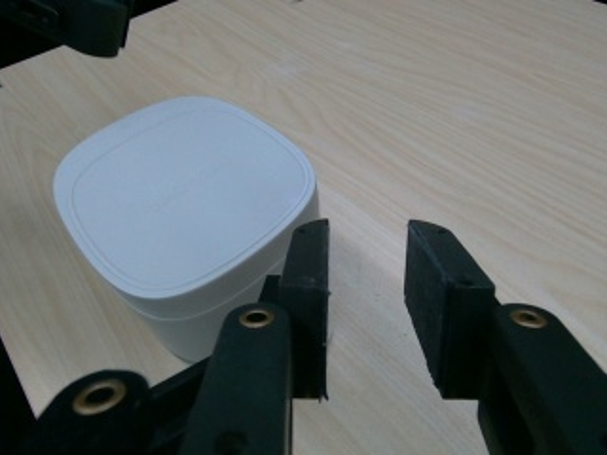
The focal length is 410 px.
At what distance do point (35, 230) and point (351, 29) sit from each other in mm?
337

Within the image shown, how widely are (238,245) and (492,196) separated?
0.211 m

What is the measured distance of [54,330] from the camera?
0.242 m

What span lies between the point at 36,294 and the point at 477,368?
266 millimetres

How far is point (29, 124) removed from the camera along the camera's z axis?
365mm

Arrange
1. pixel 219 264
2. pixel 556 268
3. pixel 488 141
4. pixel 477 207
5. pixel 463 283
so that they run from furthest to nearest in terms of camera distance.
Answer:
pixel 488 141, pixel 477 207, pixel 556 268, pixel 219 264, pixel 463 283

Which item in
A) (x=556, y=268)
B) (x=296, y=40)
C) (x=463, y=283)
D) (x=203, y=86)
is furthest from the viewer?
(x=296, y=40)

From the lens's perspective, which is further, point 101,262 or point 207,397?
point 101,262

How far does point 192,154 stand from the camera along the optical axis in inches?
5.71

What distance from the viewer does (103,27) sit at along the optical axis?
159 mm

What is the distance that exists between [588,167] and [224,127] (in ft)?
0.859

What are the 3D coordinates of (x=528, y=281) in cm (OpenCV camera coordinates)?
(12.9, 3.1, 22.8)

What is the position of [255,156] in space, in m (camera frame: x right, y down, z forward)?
(-0.016, -0.024, 0.141)

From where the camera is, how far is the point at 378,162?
0.978 ft

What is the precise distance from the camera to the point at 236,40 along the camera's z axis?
42.5 centimetres

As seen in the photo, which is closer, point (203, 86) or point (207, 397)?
point (207, 397)

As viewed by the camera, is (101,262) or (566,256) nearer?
(101,262)

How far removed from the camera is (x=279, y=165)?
13.7cm

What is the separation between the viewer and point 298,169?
135 millimetres

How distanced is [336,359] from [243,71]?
0.287 metres

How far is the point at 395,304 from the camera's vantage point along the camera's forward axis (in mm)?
228

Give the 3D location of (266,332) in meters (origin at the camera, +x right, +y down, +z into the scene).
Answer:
(-0.006, 0.016, 0.064)

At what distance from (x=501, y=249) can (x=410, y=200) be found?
0.066 meters
